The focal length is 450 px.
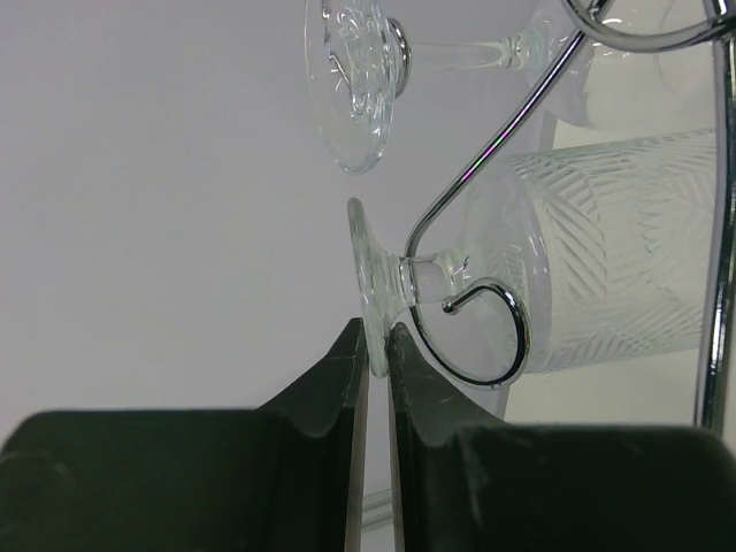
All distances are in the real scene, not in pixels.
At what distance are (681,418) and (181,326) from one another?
480 mm

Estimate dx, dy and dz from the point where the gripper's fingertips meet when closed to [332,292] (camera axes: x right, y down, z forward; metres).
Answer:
(-0.046, -0.001, 0.349)

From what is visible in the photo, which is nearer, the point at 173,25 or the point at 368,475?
the point at 173,25

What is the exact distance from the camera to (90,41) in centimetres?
33.7

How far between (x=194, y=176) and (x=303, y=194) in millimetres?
101

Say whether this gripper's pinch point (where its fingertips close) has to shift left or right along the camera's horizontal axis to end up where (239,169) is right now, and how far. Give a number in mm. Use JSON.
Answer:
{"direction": "left", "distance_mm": 125}

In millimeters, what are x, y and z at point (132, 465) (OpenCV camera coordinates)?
(-17, 13, 32)

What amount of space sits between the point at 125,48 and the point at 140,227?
0.144 metres

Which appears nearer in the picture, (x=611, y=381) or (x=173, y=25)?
(x=173, y=25)

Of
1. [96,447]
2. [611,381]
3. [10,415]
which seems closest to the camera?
[96,447]

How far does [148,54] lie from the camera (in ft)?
1.162

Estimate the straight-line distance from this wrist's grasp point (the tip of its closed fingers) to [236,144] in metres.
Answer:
0.316

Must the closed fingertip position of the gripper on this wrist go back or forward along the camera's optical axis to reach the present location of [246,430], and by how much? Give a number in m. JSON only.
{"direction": "back", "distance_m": 0.114}

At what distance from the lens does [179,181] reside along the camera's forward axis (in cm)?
39.6

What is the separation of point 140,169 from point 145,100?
0.056 m

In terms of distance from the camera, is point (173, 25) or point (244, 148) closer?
point (173, 25)

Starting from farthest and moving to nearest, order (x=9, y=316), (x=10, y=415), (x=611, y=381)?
(x=611, y=381), (x=10, y=415), (x=9, y=316)

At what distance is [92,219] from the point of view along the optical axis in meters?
0.379

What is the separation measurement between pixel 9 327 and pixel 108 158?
0.170 meters

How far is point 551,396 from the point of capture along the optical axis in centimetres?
55.4

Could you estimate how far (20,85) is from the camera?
0.329m

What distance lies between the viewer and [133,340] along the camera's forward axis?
43.0cm

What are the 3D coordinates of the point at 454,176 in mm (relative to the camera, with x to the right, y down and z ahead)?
(91, -113, 505)

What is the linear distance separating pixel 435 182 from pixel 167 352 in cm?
33.3

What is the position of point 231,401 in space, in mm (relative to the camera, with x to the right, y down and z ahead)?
(-158, 139, 499)

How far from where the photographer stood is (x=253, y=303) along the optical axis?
1.528ft

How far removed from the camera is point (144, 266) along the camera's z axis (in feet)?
1.344
